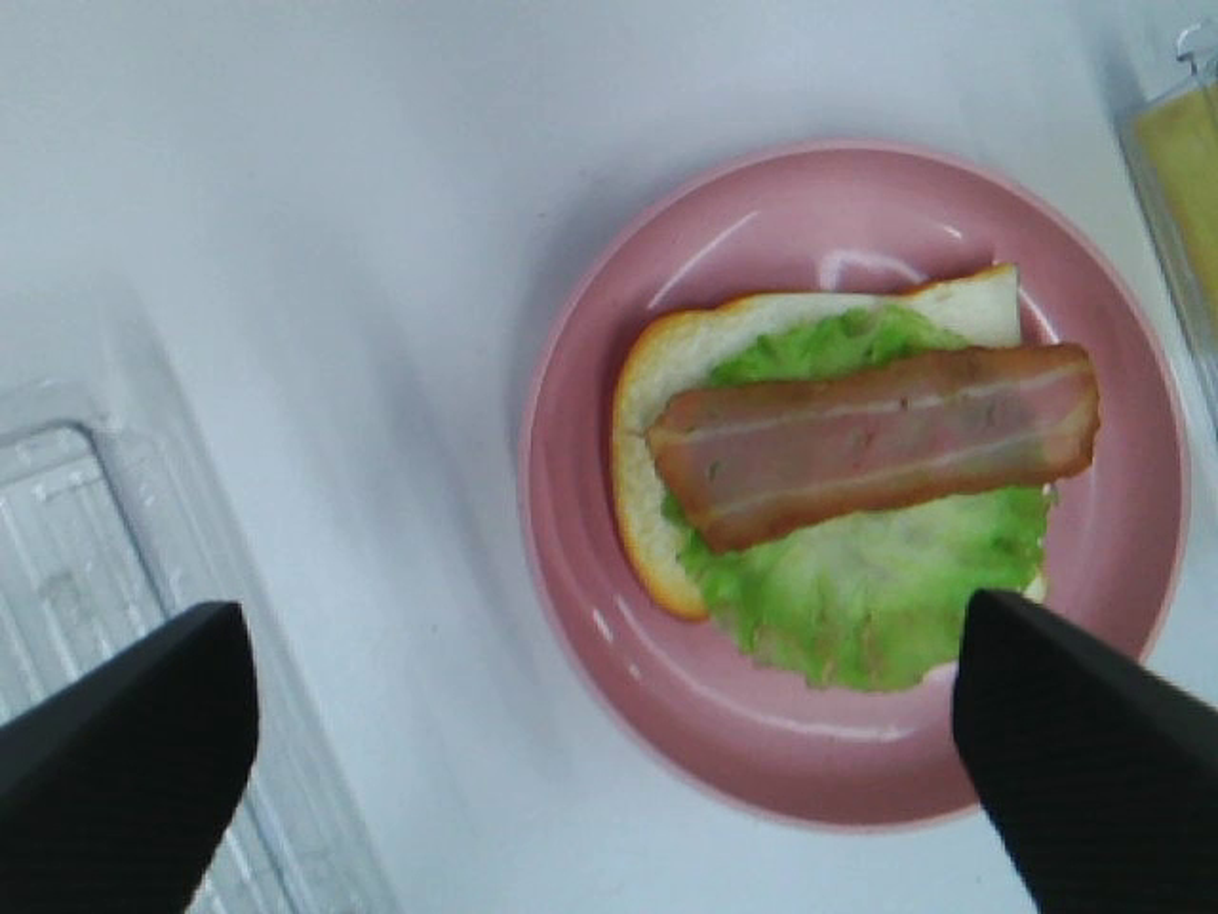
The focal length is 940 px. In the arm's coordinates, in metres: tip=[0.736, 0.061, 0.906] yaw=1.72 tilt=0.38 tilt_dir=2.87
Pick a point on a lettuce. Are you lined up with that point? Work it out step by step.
Lettuce: pixel (851, 600)
Where the gripper would land: (505, 504)
Offset right in the picture ≈ 0.101 m
Offset up in the picture ≈ -0.025 m
Picture right, in the arm's axes = (cos(yaw), sin(yaw)) = (cos(1.72), sin(1.72)) = (-0.149, 0.989)
Picture up, in the arm's axes = (-sin(yaw), cos(yaw)) = (-0.989, -0.149)
Move = offset right × picture right + offset up × picture up = 0.101 × (-0.149, 0.989) + (-0.025) × (-0.989, -0.149) = (0.010, 0.104) m
New position = tip + move = (0.736, 0.061) + (0.010, 0.104) = (0.746, 0.165) m
Length of the move = √(0.010² + 0.104²) = 0.104 m
Lined up (within 0.02 m)? 0.104 ≥ 0.02, so no
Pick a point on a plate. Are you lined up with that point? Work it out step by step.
Plate: pixel (851, 218)
Where the gripper would land: (505, 504)
Offset right in the picture ≈ 0.109 m
Offset up in the picture ≈ 0.093 m
Picture right, in the arm's axes = (cos(yaw), sin(yaw)) = (cos(1.72), sin(1.72)) = (-0.149, 0.989)
Picture up, in the arm's axes = (-sin(yaw), cos(yaw)) = (-0.989, -0.149)
Move = offset right × picture right + offset up × picture up = 0.109 × (-0.149, 0.989) + 0.093 × (-0.989, -0.149) = (-0.108, 0.094) m
New position = tip + move = (0.736, 0.061) + (-0.108, 0.094) = (0.628, 0.155) m
Length of the move = √((-0.108)² + 0.094²) = 0.143 m
Lined up (within 0.02 m)? 0.143 ≥ 0.02, so no
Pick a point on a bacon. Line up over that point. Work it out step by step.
Bacon: pixel (764, 461)
Where the gripper would land: (505, 504)
Offset right in the picture ≈ 0.072 m
Offset up in the picture ≈ 0.016 m
Picture right, in the arm's axes = (cos(yaw), sin(yaw)) = (cos(1.72), sin(1.72)) = (-0.149, 0.989)
Picture up, in the arm's axes = (-sin(yaw), cos(yaw)) = (-0.989, -0.149)
Move = offset right × picture right + offset up × picture up = 0.072 × (-0.149, 0.989) + 0.016 × (-0.989, -0.149) = (-0.027, 0.069) m
New position = tip + move = (0.736, 0.061) + (-0.027, 0.069) = (0.709, 0.130) m
Length of the move = √((-0.027)² + 0.069²) = 0.074 m
Lined up to begin with (within 0.02 m)? 0.074 ≥ 0.02, so no
